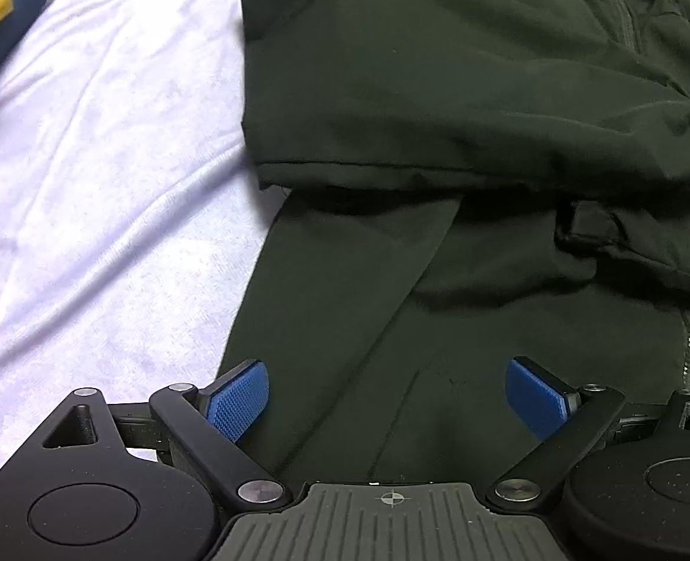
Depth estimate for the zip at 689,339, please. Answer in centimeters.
22.2 cm

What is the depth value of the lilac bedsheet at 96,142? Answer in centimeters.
23.2 cm

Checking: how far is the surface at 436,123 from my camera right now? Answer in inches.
7.6 in

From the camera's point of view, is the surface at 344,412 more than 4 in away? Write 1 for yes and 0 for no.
1

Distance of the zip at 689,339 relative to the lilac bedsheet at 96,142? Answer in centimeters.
40.7 cm

